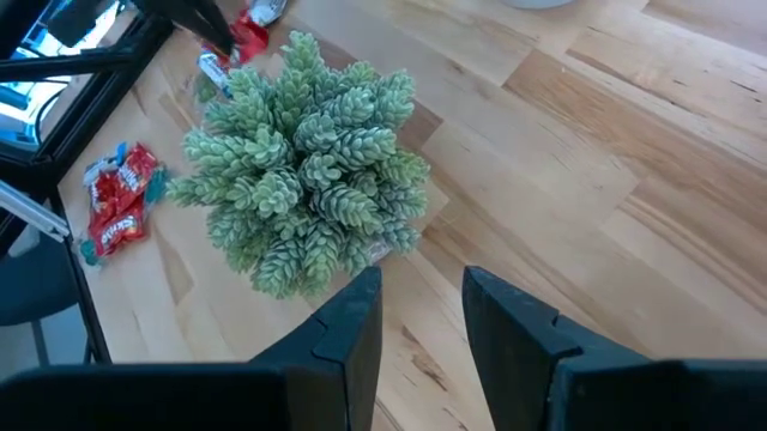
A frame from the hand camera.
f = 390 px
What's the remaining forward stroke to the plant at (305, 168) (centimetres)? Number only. 9.4
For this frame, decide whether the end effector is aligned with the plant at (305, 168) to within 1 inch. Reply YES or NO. NO
